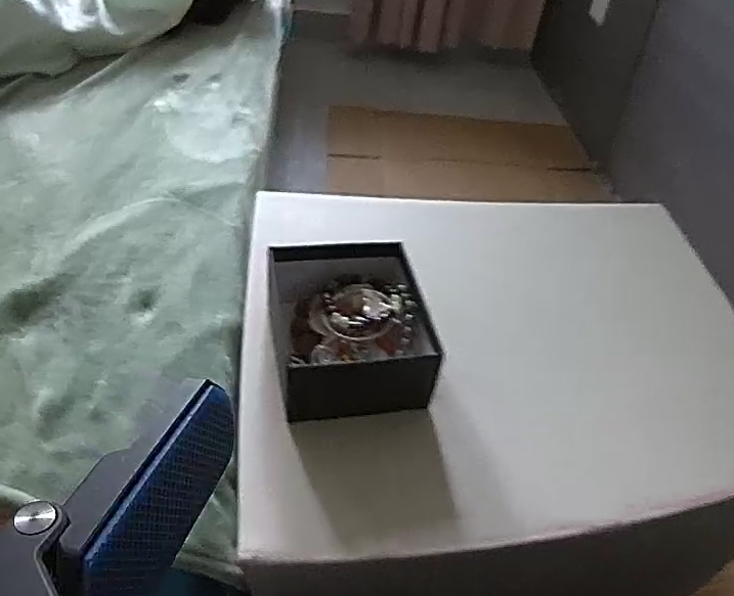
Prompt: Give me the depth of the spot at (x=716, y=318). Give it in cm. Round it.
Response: 51

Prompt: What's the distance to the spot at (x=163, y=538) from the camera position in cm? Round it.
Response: 9

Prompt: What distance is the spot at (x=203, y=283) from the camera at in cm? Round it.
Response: 50

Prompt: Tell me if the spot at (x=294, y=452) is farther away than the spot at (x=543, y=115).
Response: no

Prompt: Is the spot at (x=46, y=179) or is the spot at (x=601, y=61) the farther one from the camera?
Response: spot at (x=601, y=61)

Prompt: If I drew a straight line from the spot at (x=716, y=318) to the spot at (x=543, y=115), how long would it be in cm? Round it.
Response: 131

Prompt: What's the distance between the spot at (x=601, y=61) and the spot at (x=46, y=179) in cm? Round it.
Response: 135

